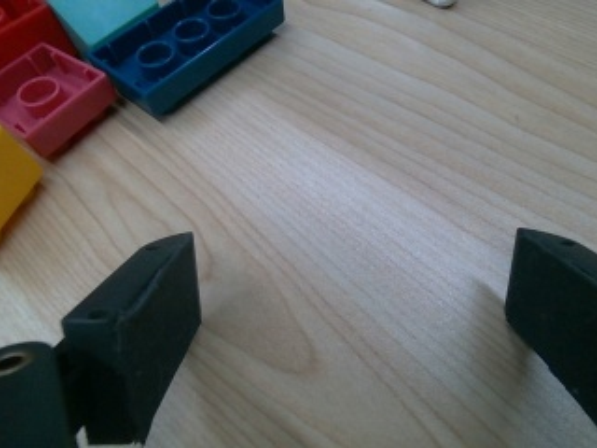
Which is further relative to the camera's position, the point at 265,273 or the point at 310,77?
the point at 310,77

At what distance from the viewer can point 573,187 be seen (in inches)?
4.57

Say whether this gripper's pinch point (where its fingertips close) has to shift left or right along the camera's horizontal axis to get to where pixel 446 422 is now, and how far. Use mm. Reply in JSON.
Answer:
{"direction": "right", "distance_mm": 19}

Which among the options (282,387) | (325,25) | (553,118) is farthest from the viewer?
(325,25)

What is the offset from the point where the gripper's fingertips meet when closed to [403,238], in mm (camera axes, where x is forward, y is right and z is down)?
(0, 15, -3)

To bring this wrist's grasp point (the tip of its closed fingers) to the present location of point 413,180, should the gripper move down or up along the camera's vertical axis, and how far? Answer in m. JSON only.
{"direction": "up", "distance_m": 0.020}

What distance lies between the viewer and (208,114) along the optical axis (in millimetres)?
140

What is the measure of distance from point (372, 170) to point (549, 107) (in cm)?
6.7

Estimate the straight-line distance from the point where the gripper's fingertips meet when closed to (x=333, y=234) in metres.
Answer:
0.006

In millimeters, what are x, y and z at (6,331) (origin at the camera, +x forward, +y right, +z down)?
(106, -74, 27)

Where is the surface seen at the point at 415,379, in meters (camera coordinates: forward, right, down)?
(0.094, 0.027, 0.037)

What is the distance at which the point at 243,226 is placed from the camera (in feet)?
0.384

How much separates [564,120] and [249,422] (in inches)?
5.19

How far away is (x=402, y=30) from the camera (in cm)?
15.6

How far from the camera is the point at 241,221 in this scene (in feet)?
0.388

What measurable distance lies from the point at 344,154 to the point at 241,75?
5.2 cm

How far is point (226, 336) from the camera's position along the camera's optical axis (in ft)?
0.334

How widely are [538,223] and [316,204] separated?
6.3 cm

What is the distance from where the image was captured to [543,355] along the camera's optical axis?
0.246ft

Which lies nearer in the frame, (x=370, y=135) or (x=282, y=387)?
(x=282, y=387)

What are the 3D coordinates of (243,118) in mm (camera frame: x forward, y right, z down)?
(138, -18, -36)

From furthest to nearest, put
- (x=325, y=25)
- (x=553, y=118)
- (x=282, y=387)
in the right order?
(x=325, y=25)
(x=553, y=118)
(x=282, y=387)

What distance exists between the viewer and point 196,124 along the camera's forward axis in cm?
13.8

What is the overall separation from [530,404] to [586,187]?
0.067m

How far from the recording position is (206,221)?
119 millimetres

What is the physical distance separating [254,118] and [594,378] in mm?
115
